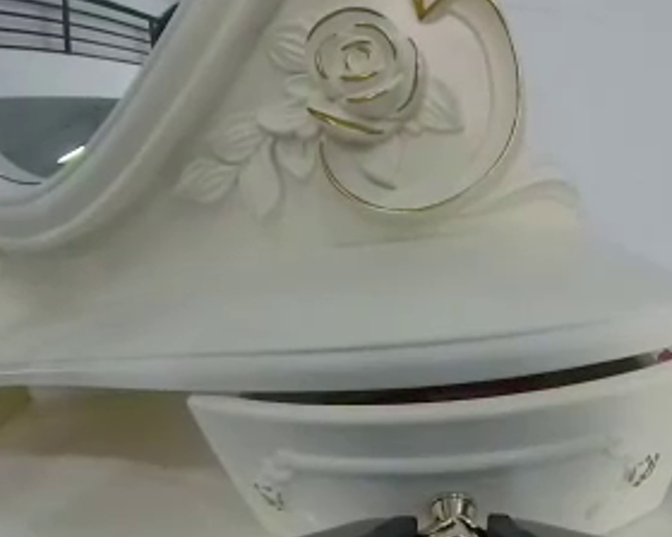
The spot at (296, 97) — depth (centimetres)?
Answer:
~20.5 centimetres
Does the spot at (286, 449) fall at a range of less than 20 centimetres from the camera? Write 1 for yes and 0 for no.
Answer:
1
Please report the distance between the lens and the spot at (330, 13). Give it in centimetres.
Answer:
~18.0 centimetres
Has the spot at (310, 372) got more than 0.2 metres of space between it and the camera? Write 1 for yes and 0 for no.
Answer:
0
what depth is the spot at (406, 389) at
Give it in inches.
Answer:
~3.5 inches
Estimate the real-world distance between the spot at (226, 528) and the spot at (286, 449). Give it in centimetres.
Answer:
~8.1 centimetres
